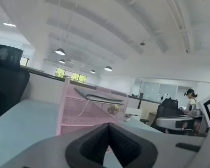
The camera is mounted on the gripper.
Question: Of point (147,44) and point (52,71), which has the smaller depth? Format: JSON
Answer: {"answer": "point (147,44)"}

Question: Distance of point (61,35) from the lens? Give it in m. No need to be exact. Format: JSON
Answer: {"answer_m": 3.6}

Question: I'd like to know how much farther point (155,70) is than point (129,100) from where the camera is. Give it in m. No need to be exact. Format: JSON
Answer: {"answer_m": 2.2}

Question: the camera and point (66,44) more than 2 m apart? Format: JSON
Answer: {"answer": true}

Question: I need to know if point (75,46) is closer than 2.8 m to the camera. Format: JSON
Answer: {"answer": false}

